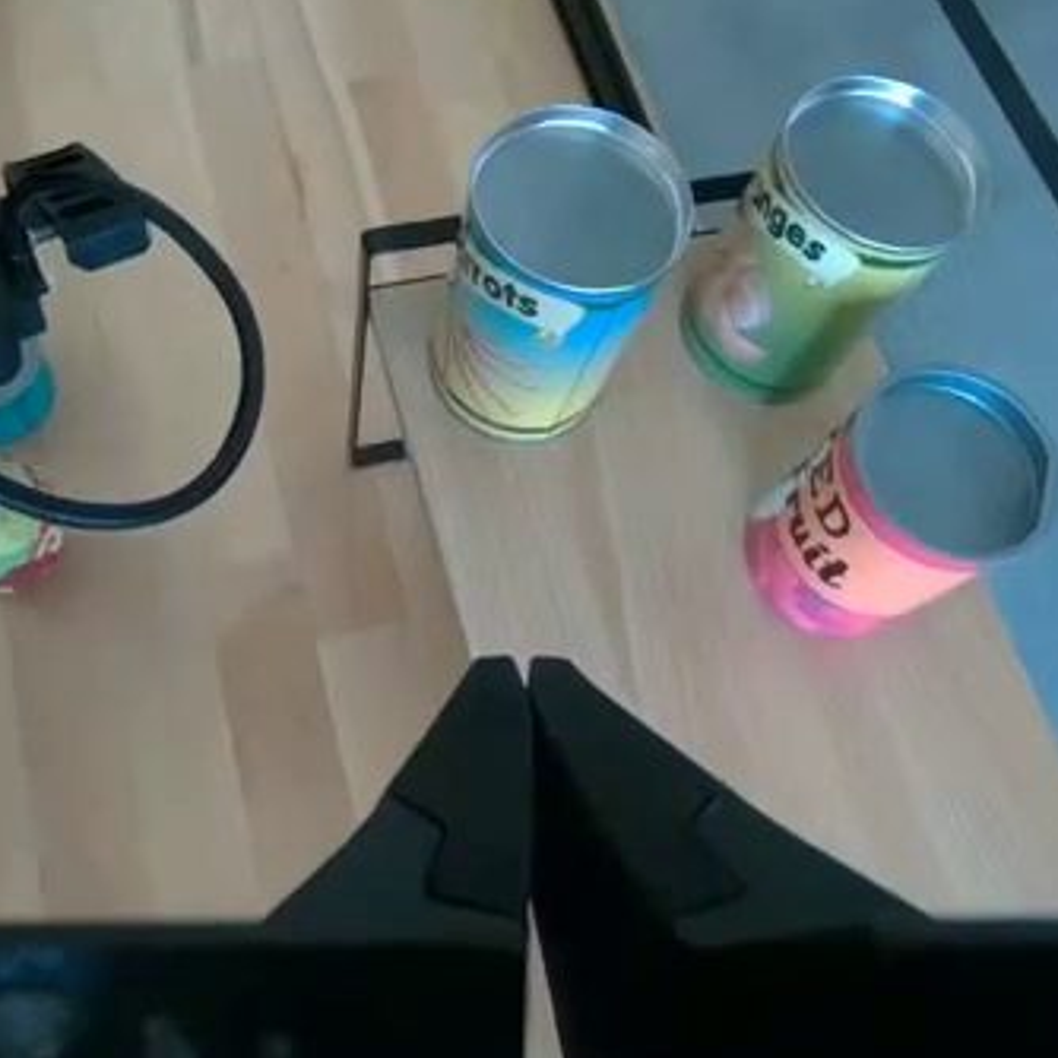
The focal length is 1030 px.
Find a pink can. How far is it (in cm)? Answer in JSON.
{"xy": [913, 502], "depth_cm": 29.9}
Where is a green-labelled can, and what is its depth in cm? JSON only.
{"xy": [856, 207], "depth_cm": 31.6}
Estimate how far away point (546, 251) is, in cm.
30.1
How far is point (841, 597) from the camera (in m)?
0.34
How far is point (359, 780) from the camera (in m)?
0.48
